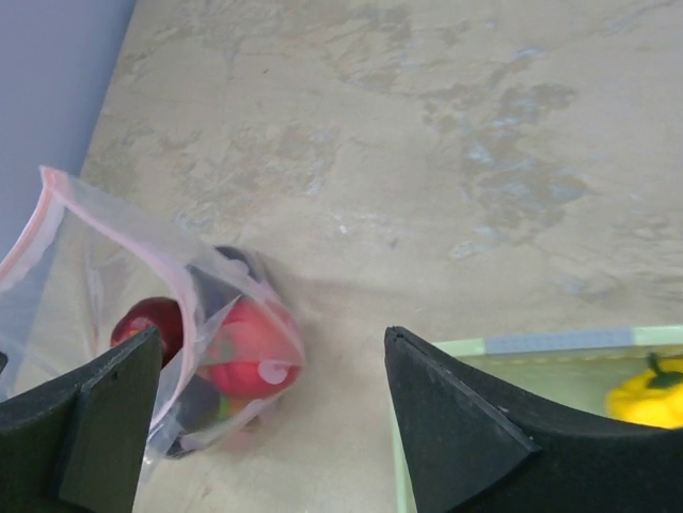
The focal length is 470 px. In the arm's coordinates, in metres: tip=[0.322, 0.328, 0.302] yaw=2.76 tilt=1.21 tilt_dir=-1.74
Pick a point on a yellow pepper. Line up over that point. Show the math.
Yellow pepper: pixel (670, 398)
Going straight down, the gripper lands at: (438, 396)
Error right in the picture ≈ 0.139 m
Error up in the picture ≈ -0.009 m
Picture right, in the arm's axes = (cos(yaw), sin(yaw)) = (cos(2.76), sin(2.76)) = (-0.928, 0.372)
Picture up, in the arm's axes = (-sin(yaw), cos(yaw)) = (-0.372, -0.928)
Move = error right × picture right + error up × picture up = 0.139 × (-0.928, 0.372) + (-0.009) × (-0.372, -0.928) = (-0.126, 0.060) m
Goal = tip + move = (0.322, 0.328) + (-0.126, 0.060) = (0.196, 0.388) m
Distance to move = √((-0.126)² + 0.060²) = 0.140 m
Lined up already (within 0.02 m)? 0.140 ≥ 0.02, so no
